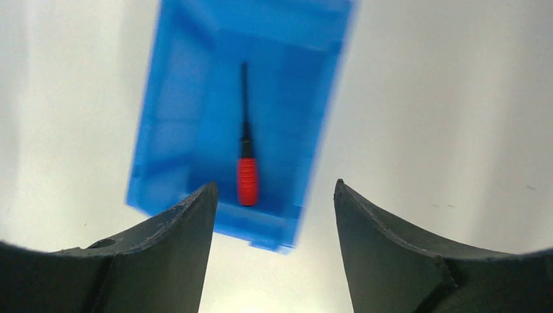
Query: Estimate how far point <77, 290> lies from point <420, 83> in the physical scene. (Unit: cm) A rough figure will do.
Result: About 35 cm.
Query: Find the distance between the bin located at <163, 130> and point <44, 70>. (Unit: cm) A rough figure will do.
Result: About 23 cm.
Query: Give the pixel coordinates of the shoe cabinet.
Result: Shoe cabinet not found.
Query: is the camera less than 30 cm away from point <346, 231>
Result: Yes.
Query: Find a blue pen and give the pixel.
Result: Not visible.
